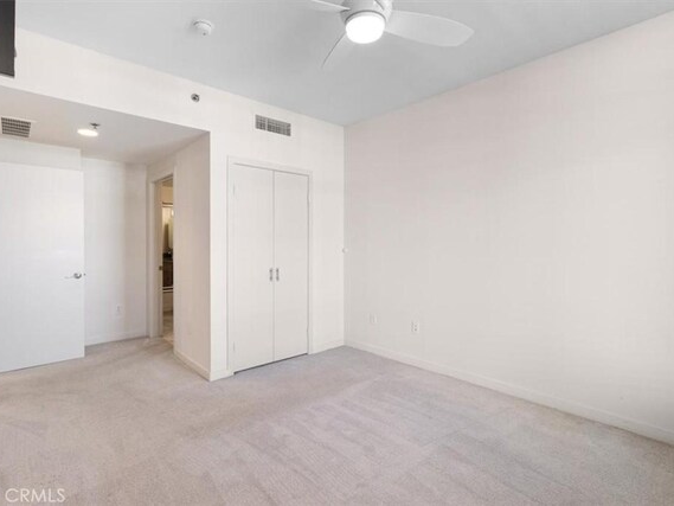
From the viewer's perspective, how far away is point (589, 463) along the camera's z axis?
217cm

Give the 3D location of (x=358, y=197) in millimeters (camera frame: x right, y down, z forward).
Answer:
(253, -689, 4426)

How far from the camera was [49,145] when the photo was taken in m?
3.76

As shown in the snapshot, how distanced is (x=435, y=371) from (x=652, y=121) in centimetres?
263

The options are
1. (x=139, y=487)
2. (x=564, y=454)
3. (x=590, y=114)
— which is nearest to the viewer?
(x=139, y=487)

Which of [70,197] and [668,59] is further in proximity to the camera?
[70,197]

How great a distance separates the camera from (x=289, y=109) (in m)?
3.94

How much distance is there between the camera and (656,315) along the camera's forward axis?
245 centimetres

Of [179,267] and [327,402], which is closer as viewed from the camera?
[327,402]

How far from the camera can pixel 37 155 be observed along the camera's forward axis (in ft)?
12.2

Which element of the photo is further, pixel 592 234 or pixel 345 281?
pixel 345 281

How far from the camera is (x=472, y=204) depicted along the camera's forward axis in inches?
133

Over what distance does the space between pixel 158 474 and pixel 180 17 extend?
110 inches

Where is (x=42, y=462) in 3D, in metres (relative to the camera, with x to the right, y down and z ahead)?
(-1.74, 1.24, 2.04)

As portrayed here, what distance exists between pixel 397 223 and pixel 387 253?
1.16 ft

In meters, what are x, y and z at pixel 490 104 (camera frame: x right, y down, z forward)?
(1.36, -1.31, 3.22)

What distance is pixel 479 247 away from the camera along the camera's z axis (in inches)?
131

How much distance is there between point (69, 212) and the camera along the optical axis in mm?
3819

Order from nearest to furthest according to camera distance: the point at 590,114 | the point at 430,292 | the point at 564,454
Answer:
the point at 564,454 → the point at 590,114 → the point at 430,292

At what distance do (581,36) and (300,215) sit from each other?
113 inches

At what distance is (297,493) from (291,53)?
2.95 meters

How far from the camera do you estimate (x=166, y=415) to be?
2648 mm

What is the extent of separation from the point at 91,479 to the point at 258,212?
2527mm
